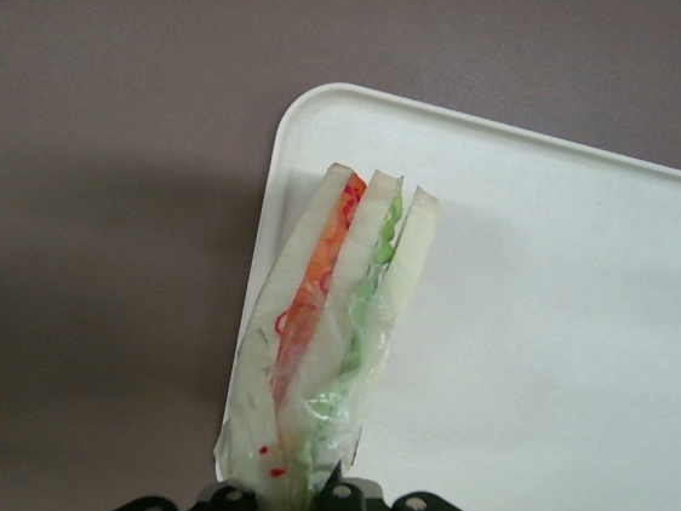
depth order the surface at (176, 171) vs the surface at (322, 183) - farther - The surface at (176, 171)
estimated depth of the surface at (571, 322) - 296 mm
the surface at (141, 87) observed depth - 275 mm
Distance (the surface at (141, 87), the surface at (322, 183)) - 169 mm
the surface at (494, 443) camera depth - 311 mm
3D distance between the surface at (494, 443) and the surface at (675, 297) - 153 mm
